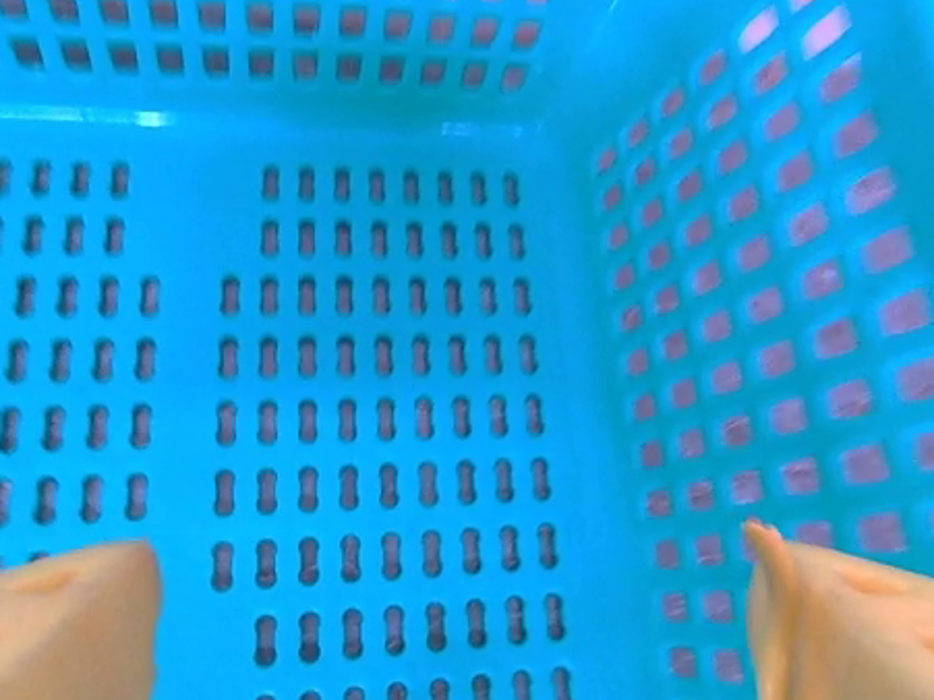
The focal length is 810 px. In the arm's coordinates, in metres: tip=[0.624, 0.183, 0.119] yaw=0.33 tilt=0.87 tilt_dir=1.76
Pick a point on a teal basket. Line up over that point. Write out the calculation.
Teal basket: pixel (413, 206)
Spot straight below the gripper: (392, 600)
Error right in the picture ≈ 0.002 m
Error up in the picture ≈ 0.095 m
Picture right, in the arm's axes = (cos(yaw), sin(yaw)) = (cos(0.33), sin(0.33)) = (0.946, 0.324)
Picture up, in the arm's axes = (-sin(yaw), cos(yaw)) = (-0.324, 0.946)
Move = error right × picture right + error up × picture up = 0.002 × (0.946, 0.324) + 0.095 × (-0.324, 0.946) = (-0.029, 0.091) m
Goal = tip + move = (0.624, 0.183) + (-0.029, 0.091) = (0.595, 0.274) m
Distance to move = √((-0.029)² + 0.091²) = 0.096 m
Lined up before the move (within 0.02 m)? 0.096 ≥ 0.02, so no
